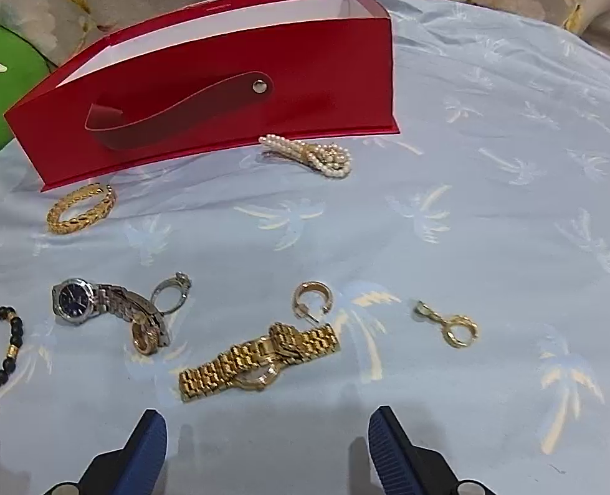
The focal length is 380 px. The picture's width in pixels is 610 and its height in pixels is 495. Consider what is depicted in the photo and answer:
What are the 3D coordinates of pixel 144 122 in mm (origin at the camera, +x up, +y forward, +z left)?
(90, 241, 107)

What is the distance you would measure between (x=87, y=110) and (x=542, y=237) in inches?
13.01

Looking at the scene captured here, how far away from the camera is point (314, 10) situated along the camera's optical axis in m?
0.42

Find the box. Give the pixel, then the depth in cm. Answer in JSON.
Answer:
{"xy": [217, 107], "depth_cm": 26.3}

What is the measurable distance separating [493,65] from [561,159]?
21.4 centimetres

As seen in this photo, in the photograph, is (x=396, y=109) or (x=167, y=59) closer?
(x=167, y=59)

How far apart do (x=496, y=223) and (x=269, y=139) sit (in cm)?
15.7

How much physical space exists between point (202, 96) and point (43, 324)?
182mm

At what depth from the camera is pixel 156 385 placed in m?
0.15

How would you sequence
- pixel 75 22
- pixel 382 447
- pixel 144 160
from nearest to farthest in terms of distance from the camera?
1. pixel 382 447
2. pixel 144 160
3. pixel 75 22

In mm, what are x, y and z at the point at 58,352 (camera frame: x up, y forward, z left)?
(-51, 169, 130)

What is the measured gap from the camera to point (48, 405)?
0.15 metres

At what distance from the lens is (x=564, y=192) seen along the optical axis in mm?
222

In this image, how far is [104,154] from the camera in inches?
11.66

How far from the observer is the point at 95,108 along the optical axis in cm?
25.0

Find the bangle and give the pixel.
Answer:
(81, 207)

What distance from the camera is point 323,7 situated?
0.42m

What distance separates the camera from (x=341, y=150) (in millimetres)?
246

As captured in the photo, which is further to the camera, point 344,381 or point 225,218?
point 225,218

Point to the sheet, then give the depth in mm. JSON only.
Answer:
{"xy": [546, 200], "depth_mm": 216}
